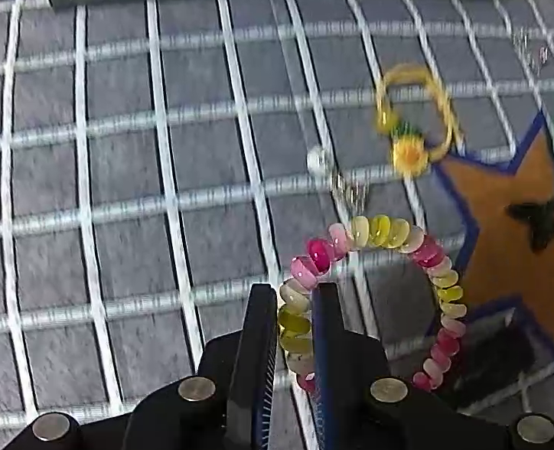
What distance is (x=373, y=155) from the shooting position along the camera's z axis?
23.0cm

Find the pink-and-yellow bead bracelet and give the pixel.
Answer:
[432, 266]

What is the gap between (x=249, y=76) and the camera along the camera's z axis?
22.8 cm

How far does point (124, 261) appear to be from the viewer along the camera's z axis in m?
0.195

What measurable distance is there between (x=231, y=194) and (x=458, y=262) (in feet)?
0.385

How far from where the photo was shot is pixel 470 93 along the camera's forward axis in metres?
0.254

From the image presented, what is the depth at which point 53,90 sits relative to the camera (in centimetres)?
20.6

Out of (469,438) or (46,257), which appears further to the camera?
(46,257)

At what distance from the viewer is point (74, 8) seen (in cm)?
21.7

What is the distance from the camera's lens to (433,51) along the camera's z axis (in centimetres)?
25.6

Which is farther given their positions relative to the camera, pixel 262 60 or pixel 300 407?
pixel 262 60

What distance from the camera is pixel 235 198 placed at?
21.1cm

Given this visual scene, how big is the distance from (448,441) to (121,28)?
0.232 metres

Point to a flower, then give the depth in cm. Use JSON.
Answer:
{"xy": [409, 151], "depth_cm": 23.0}

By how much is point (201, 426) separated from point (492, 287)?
0.197m

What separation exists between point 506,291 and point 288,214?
0.123 m

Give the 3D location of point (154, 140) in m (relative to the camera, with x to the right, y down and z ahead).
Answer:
(-0.057, -0.038, 0.210)

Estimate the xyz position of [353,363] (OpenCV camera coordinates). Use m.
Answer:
(0.015, 0.027, 0.087)
